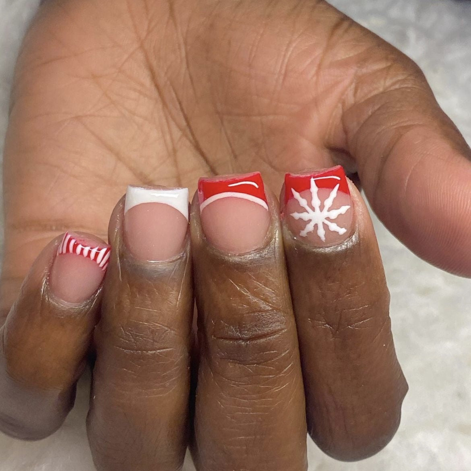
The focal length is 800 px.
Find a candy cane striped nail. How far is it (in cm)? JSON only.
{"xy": [85, 250], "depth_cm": 14.9}
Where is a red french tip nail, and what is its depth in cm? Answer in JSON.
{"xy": [232, 189], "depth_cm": 14.3}
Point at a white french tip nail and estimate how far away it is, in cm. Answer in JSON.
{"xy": [158, 197], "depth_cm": 14.5}
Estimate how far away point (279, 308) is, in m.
0.149
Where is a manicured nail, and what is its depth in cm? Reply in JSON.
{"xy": [319, 207], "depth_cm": 14.3}
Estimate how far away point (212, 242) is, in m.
0.145
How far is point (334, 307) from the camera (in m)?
0.149
